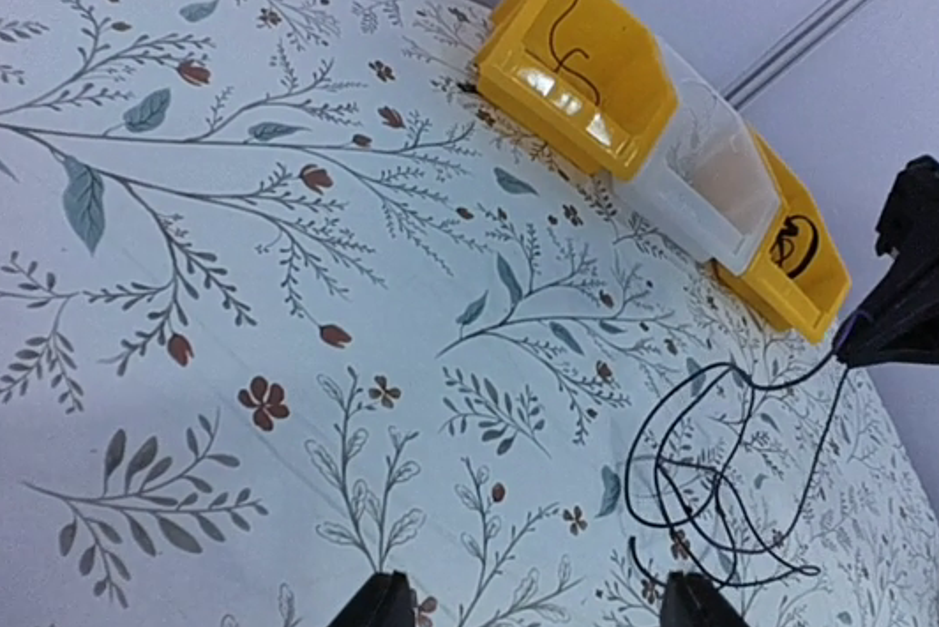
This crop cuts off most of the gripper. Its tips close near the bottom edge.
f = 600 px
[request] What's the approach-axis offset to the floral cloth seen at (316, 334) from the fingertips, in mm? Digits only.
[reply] 111
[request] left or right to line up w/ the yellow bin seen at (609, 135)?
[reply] right
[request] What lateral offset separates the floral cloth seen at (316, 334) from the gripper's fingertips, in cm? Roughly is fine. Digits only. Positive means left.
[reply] +8
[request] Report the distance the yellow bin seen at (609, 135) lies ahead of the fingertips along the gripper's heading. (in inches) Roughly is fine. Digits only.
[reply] 12
